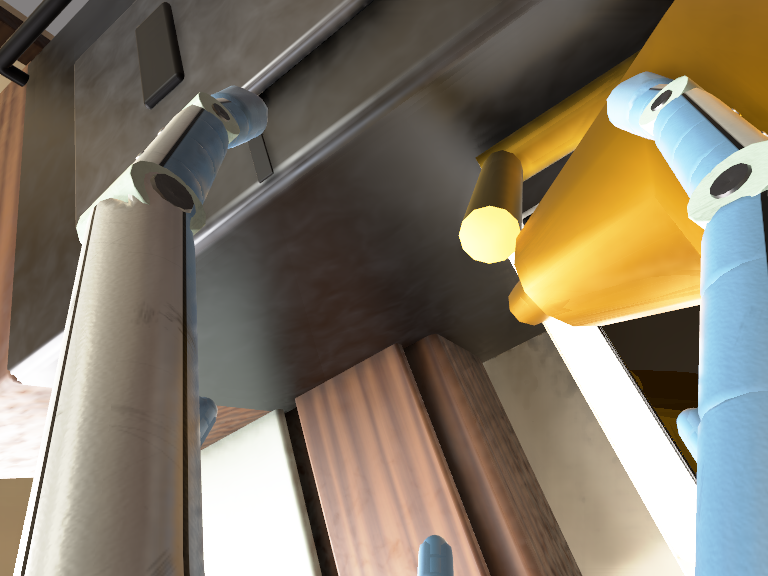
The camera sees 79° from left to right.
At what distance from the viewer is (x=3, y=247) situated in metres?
0.755

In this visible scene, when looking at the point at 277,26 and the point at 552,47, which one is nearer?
the point at 552,47

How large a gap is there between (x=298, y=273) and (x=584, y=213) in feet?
1.641

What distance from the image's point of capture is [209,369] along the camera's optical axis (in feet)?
2.581

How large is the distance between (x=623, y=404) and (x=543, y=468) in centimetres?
81.1

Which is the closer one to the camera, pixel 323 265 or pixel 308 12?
pixel 308 12

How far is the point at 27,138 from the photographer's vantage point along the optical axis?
33.29 inches

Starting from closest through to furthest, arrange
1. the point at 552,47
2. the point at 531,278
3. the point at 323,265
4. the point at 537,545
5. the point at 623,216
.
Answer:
1. the point at 623,216
2. the point at 531,278
3. the point at 552,47
4. the point at 323,265
5. the point at 537,545

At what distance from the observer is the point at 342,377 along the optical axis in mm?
1000

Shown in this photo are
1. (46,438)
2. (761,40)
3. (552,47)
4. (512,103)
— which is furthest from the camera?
(512,103)

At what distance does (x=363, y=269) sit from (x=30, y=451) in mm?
693

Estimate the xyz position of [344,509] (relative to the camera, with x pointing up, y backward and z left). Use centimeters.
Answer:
(-43.4, -90.8, 7.7)

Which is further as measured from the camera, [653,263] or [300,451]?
[300,451]

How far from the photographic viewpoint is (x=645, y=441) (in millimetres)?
498

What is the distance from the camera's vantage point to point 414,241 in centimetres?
66.3

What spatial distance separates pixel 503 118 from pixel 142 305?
0.521 meters

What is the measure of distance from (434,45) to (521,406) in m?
1.091

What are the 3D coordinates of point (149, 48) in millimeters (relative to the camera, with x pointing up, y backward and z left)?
(329, -637, 322)

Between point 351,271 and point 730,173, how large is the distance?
617mm

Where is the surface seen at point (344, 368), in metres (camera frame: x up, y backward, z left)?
(-0.172, -0.989, 0.084)

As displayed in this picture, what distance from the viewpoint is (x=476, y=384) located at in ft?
3.494

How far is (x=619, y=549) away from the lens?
1.104 m

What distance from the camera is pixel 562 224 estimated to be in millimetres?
190
